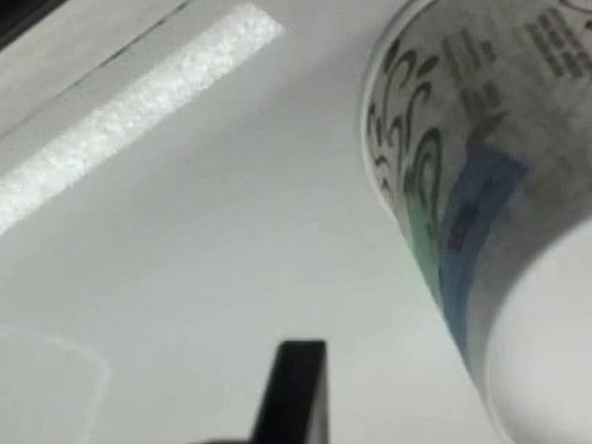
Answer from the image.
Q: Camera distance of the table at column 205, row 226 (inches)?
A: 11.1
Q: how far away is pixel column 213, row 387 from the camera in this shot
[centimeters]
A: 30.3
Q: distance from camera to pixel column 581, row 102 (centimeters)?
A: 18.2
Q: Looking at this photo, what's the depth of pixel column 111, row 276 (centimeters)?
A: 28.8
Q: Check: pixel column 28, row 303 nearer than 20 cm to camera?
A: No
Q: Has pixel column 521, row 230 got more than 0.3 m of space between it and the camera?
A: No
